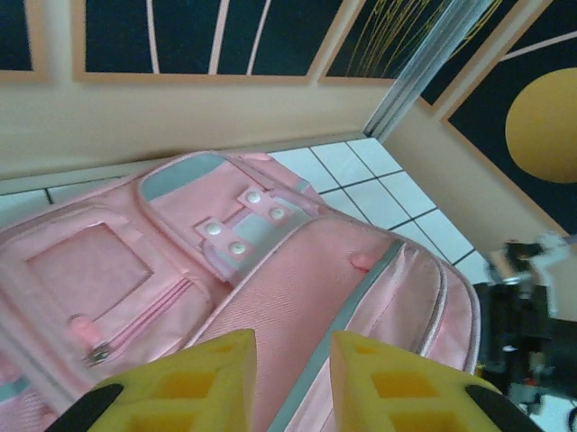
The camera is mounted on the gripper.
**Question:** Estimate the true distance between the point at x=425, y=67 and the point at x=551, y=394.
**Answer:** Close to 0.599 meters.

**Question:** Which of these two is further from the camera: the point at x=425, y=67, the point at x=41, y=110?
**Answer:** That would be the point at x=425, y=67.

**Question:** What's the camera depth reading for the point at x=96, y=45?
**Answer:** About 0.337 meters from the camera.

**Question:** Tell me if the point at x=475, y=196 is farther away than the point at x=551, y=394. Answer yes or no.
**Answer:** yes

